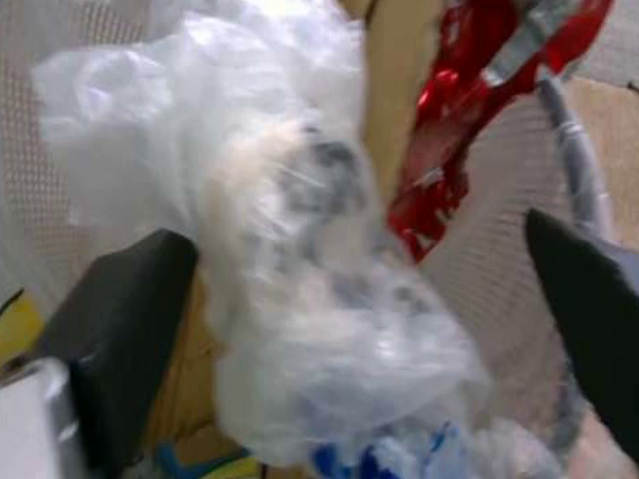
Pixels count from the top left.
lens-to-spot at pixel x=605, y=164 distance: 66.1 cm
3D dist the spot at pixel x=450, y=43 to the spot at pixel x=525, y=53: 2.1 cm
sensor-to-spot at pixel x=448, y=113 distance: 14.2 cm
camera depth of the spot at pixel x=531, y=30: 11.7 cm
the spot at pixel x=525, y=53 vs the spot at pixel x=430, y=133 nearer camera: the spot at pixel x=525, y=53
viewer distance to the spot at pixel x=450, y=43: 13.2 cm
